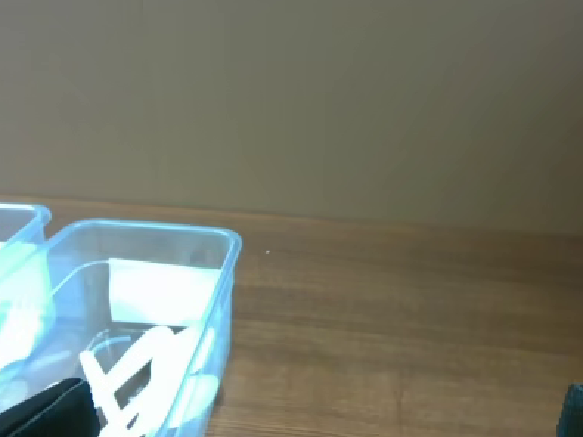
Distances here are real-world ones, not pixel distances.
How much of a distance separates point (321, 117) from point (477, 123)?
187mm

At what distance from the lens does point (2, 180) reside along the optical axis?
0.67 metres

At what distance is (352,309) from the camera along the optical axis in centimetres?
44.9

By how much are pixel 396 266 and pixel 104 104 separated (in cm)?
39.8

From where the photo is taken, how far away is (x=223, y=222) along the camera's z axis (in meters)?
0.61

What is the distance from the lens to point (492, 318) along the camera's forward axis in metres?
0.44

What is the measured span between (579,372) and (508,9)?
37.0cm

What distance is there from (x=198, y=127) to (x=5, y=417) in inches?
21.51

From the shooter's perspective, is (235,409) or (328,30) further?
(328,30)

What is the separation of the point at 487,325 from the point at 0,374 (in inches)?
15.81

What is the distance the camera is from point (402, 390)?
0.35 meters

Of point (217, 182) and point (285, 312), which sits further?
point (217, 182)

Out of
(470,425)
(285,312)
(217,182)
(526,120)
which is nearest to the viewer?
(470,425)

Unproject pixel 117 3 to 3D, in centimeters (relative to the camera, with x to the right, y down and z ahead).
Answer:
(-18.7, -23.2, 53.6)

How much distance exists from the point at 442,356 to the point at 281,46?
0.37 meters

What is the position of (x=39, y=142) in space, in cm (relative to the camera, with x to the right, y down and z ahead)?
(-31.8, -9.6, 63.3)

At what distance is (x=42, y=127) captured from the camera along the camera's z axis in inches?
24.47

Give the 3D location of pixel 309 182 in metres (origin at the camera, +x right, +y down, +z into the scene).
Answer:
(0.024, -0.046, 0.621)

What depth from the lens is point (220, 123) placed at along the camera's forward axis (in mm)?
593

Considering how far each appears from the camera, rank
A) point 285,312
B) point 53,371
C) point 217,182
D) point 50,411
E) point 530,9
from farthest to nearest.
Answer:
point 217,182
point 530,9
point 285,312
point 53,371
point 50,411

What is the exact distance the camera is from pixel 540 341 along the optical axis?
1.348 feet

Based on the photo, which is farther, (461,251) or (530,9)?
(461,251)

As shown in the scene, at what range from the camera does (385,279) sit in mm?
502
